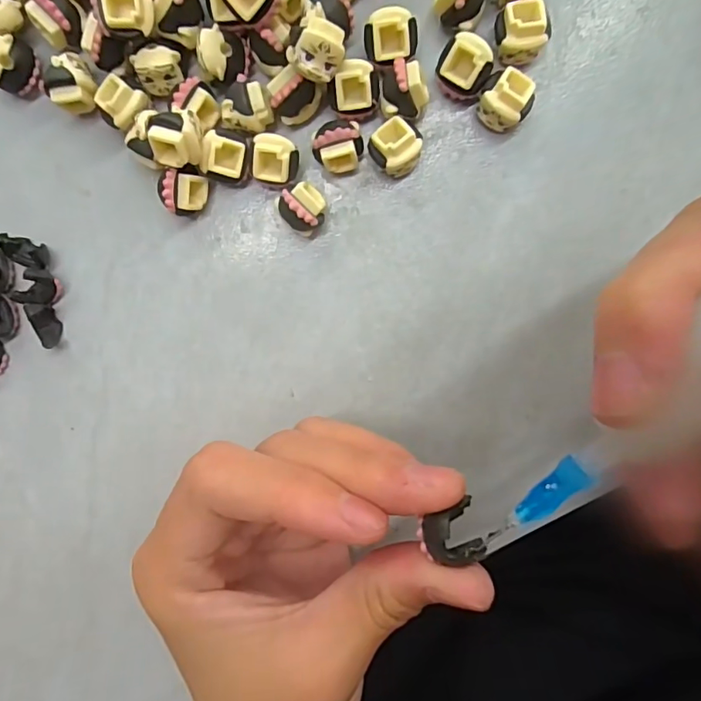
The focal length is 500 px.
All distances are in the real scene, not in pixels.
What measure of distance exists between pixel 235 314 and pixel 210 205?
3.9 cm

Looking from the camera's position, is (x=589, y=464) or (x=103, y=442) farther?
(x=103, y=442)

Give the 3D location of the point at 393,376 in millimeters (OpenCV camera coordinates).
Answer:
(15, 9, 180)

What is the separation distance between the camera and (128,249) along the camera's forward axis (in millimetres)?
177

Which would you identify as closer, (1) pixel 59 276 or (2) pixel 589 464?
(2) pixel 589 464

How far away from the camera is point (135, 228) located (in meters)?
0.18

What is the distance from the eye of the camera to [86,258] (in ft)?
0.58

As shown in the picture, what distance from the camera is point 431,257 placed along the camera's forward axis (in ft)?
0.57

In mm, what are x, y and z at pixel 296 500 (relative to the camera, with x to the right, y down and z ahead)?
(-12, 33, 109)

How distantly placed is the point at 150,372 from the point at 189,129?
8.5 cm

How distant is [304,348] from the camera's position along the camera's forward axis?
179 mm

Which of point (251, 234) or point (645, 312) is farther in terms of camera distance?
point (251, 234)

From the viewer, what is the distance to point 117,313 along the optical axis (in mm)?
181

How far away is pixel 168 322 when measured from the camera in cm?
18.0

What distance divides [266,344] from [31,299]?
83 millimetres

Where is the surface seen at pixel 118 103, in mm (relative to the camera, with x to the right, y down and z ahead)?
(-73, -78, 157)

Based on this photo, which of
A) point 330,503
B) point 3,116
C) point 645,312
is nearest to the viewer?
point 645,312

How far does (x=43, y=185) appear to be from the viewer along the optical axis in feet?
0.58

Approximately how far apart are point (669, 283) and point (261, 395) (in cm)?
13.3

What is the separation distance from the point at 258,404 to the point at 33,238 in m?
0.10

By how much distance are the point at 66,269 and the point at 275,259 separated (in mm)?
76

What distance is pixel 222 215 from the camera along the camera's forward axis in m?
0.17

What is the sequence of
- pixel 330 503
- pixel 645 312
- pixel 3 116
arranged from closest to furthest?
pixel 645 312 → pixel 330 503 → pixel 3 116
